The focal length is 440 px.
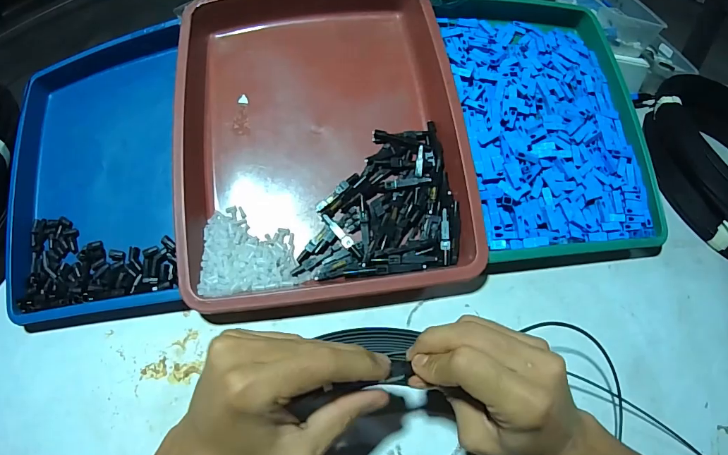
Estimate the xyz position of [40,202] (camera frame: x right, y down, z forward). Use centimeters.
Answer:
(-37.9, -4.8, 41.0)

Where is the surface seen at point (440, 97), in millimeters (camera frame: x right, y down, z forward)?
(74, -129, 410)

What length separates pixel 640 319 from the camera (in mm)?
365

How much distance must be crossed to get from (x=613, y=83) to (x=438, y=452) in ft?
1.484

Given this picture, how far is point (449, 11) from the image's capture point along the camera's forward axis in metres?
0.477

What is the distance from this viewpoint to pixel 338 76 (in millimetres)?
451

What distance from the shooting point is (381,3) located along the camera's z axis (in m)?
0.462

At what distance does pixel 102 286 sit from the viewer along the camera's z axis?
14.55 inches

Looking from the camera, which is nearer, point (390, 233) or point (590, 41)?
point (390, 233)

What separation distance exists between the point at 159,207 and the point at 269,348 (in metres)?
0.270

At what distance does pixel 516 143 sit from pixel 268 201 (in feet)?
0.840

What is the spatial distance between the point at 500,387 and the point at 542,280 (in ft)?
0.775

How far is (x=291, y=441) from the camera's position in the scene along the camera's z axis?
204mm

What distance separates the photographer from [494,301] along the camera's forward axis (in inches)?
15.14

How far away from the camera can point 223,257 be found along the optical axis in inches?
14.80

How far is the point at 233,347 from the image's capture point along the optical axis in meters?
0.203

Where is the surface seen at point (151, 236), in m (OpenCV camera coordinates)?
(-0.212, 0.003, 0.399)

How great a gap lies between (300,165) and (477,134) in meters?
0.179

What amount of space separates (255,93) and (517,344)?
0.366 m
